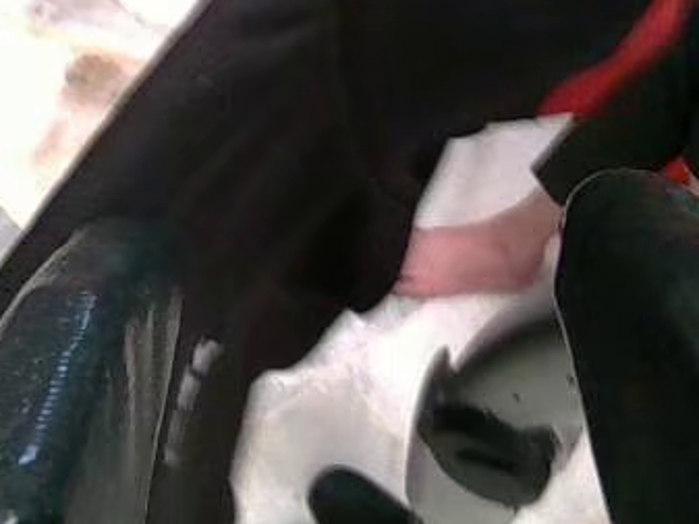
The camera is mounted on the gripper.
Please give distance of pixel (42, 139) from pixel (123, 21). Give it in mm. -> 223
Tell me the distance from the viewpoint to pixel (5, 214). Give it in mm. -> 899
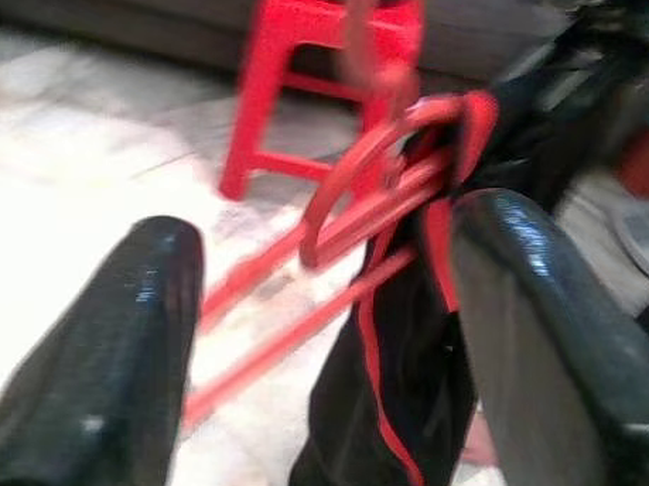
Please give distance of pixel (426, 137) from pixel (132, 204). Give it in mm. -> 936
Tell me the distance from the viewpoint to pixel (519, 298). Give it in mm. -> 75
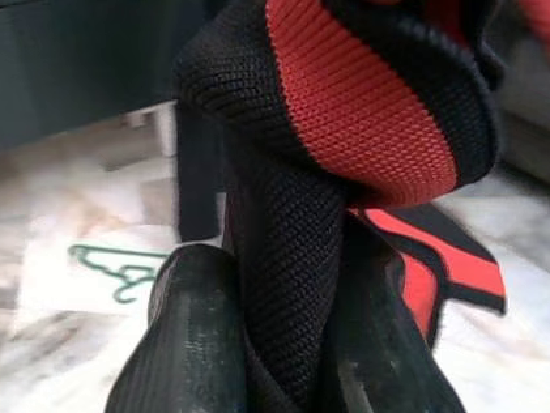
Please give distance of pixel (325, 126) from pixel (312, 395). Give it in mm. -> 32
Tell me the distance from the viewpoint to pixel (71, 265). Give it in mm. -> 1201
